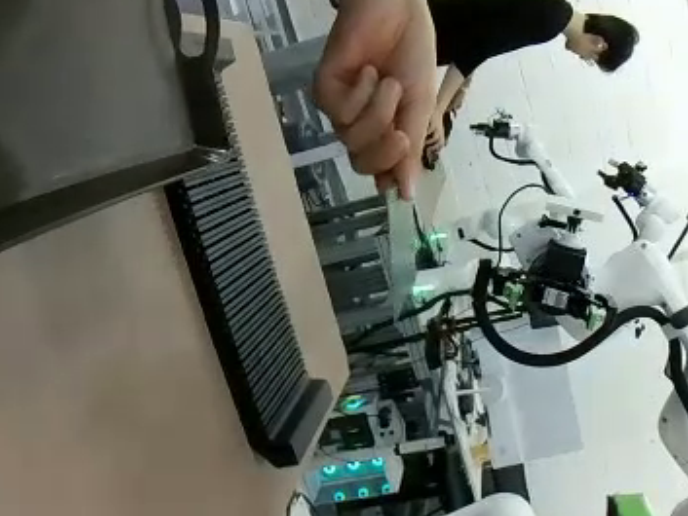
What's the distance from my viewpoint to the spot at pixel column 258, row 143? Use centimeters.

97.5 centimeters

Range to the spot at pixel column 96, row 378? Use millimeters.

519 millimeters

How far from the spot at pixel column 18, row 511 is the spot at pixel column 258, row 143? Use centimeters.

66.5 centimeters

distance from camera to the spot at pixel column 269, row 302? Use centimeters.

84.8 centimeters

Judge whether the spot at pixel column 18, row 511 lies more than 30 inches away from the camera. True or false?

false

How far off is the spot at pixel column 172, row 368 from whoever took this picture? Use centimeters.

63.2 centimeters

